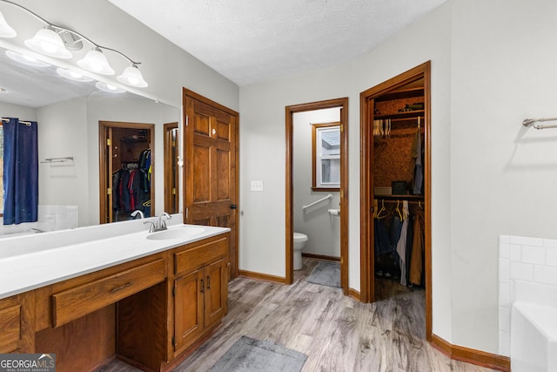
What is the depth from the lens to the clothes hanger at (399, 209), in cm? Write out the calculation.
Opposite edges: (397, 200), (401, 221)
Physical span parallel to the image plane: about 26.8 cm
Span in pixels = sqrt((401 - 397)^2 + (221 - 200)^2) = 21 px
Focal length: about 240 px
Distance = focal length * physical span / span in pixels = 240 * 26.8 / 21 = 306.3 cm
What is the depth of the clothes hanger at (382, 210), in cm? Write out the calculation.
Opposite edges: (384, 199), (377, 218)
Physical span parallel to the image plane: about 25.5 cm
Span in pixels = sqrt((384 - 377)^2 + (218 - 199)^2) = 20 px
Distance = focal length * physical span / span in pixels = 240 * 25.5 / 20 = 306.0 cm
